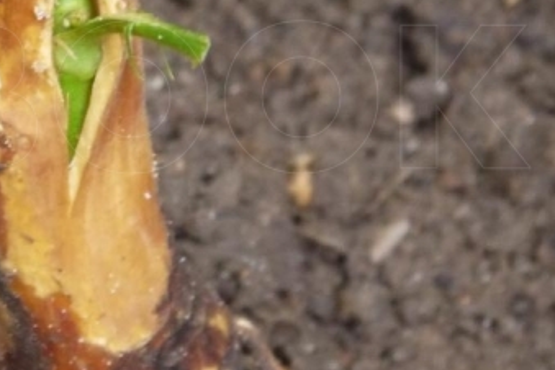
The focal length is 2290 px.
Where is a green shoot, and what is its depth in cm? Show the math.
Pixel: (90, 48)
Edges: (54, 64), (205, 35)
Apparent size = sqrt((205 - 54)^2 + (64 - 35)^2) = 154 px
Physical size: about 1.2 cm
Distance from the camera = focal length * physical size / apparent size = 2290 * 1.2 / 154 = 17.8 cm
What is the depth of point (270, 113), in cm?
21.9
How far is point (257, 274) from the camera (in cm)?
20.8
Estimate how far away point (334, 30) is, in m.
0.222
